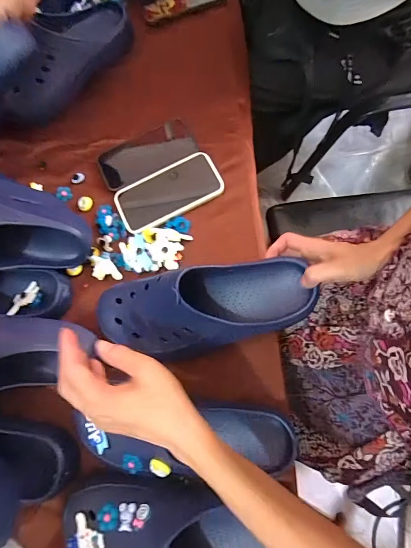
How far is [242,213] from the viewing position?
1.744ft

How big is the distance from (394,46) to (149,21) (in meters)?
0.479

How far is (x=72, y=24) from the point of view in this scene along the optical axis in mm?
604

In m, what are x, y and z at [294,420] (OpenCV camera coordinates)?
(0.142, 0.234, 0.539)

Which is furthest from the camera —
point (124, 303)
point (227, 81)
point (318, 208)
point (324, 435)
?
point (318, 208)

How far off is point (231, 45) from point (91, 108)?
0.281 meters

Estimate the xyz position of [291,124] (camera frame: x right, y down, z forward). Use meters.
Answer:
(0.218, -0.377, 0.852)

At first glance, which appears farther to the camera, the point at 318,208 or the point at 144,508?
the point at 318,208

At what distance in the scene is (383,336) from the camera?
1.159 feet

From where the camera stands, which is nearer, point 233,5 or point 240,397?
point 240,397

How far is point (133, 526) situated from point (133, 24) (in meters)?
0.793

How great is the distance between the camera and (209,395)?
1.555ft

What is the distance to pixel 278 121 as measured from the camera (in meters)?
0.835

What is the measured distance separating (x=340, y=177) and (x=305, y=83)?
0.618 m

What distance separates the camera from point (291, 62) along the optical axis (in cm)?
69.6

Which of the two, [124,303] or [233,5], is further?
[233,5]

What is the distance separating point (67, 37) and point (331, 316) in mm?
632

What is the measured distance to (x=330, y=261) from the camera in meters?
0.385

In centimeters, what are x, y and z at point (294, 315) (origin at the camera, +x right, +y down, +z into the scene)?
(10.7, 5.0, 40.9)

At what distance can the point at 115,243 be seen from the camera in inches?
21.12

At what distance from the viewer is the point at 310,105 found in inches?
31.15

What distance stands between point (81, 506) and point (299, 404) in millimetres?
336

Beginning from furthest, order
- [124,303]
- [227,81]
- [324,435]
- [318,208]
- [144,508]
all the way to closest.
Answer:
[318,208]
[227,81]
[324,435]
[124,303]
[144,508]
